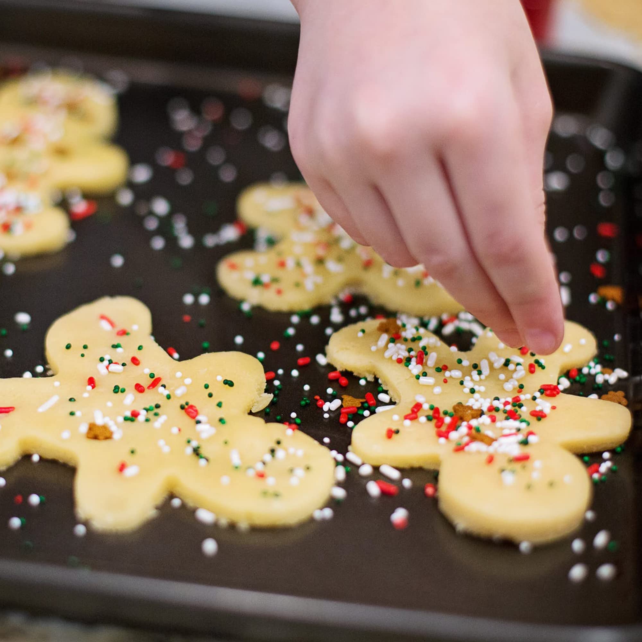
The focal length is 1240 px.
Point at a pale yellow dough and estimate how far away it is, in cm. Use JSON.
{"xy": [471, 470], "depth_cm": 32.6}
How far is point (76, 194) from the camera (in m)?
0.446
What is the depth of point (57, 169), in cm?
44.9
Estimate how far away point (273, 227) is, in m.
0.432
